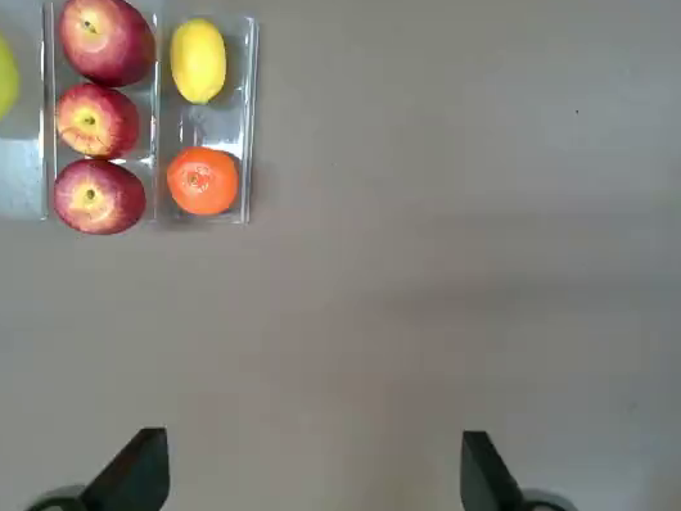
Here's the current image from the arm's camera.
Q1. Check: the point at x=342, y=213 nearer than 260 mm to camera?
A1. No

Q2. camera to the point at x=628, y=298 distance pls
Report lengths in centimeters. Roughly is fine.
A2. 63 cm

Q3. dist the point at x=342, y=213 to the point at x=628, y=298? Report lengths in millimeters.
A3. 381 mm

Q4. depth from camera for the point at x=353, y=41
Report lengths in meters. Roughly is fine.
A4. 0.58 m

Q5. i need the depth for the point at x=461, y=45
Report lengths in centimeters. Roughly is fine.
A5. 58 cm

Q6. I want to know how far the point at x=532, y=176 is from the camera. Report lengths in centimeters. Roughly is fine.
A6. 60 cm

